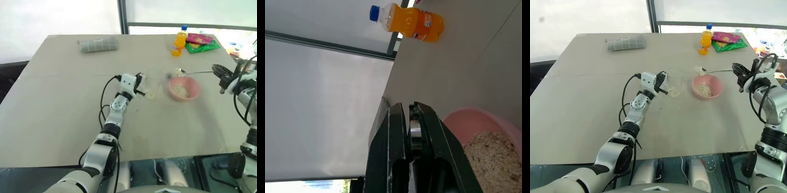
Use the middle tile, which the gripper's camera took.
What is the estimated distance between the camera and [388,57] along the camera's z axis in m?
0.825

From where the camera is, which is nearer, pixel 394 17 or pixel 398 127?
pixel 398 127

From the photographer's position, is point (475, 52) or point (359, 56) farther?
point (359, 56)

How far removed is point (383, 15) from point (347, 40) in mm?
482

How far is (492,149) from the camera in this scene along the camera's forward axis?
0.631 feet

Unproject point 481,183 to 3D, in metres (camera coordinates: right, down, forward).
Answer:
(0.117, 0.113, 0.204)

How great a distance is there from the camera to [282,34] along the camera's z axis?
2.314 ft

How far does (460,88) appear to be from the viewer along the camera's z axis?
0.922 ft

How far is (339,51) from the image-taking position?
0.810 metres

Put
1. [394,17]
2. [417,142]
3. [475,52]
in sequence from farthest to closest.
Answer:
[394,17], [475,52], [417,142]

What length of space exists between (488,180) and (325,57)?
85.6cm

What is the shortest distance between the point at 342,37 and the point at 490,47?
2.214 feet

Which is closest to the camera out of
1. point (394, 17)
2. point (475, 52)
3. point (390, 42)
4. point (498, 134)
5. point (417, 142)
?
point (417, 142)

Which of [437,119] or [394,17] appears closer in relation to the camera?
[437,119]

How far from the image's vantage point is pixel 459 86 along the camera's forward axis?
0.283 meters

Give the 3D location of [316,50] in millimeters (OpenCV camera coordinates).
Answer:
(-381, -237, 803)

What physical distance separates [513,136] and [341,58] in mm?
842

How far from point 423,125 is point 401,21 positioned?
0.312 metres

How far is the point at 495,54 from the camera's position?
223mm

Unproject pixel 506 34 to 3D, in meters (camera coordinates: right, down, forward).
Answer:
(0.155, -0.084, 0.211)

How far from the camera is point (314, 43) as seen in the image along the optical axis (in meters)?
0.748

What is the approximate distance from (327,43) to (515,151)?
806 millimetres

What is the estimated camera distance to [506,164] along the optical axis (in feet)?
0.576
